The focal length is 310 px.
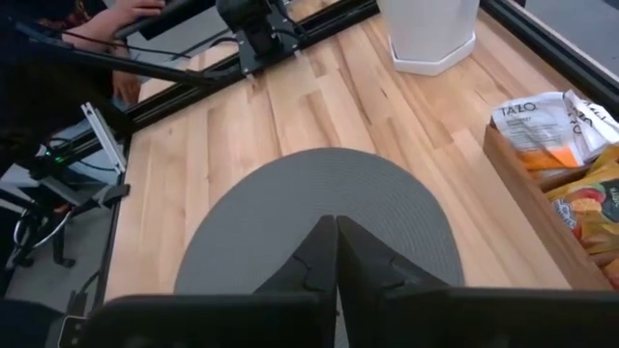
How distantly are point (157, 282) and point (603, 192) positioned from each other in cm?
52.9

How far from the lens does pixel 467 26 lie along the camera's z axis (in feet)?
1.401

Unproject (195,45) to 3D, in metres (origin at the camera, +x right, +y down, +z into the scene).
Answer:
(-0.292, -0.342, 0.820)

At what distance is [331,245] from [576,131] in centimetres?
33.0

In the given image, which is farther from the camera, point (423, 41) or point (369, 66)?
point (369, 66)

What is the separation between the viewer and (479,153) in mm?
385

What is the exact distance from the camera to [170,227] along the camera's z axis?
0.508 metres

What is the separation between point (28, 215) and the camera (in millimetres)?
1928

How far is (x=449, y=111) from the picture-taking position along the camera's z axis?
43.1 cm

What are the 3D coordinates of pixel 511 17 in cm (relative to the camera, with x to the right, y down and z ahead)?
(30.6, -23.7, 46.5)

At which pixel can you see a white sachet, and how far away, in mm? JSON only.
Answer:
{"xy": [531, 130], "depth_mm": 307}

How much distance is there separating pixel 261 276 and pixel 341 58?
404 millimetres

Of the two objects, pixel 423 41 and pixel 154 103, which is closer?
pixel 423 41

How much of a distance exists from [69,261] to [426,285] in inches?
87.33

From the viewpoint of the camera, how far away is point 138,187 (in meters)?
0.596

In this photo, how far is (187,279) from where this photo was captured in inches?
17.43

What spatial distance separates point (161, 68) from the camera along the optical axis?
605 mm

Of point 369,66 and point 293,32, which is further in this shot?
point 293,32
